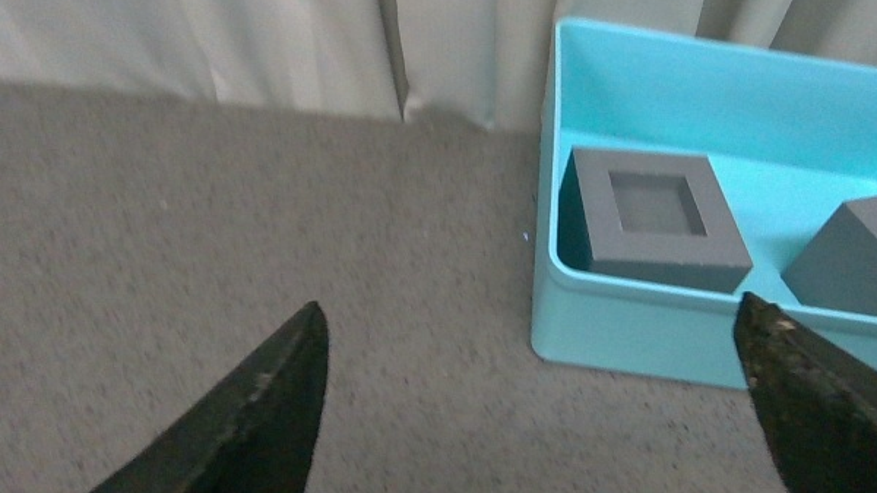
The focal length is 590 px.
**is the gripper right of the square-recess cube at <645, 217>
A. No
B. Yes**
A. No

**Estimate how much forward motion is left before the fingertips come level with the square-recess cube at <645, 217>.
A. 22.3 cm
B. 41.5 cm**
A. 22.3 cm

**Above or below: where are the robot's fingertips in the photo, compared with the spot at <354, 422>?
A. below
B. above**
B. above

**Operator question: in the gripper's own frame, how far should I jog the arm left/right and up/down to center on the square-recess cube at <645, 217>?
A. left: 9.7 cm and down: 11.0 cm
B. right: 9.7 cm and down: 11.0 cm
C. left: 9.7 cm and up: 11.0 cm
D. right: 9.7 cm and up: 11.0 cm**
B. right: 9.7 cm and down: 11.0 cm

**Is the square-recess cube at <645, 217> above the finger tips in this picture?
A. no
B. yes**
B. yes

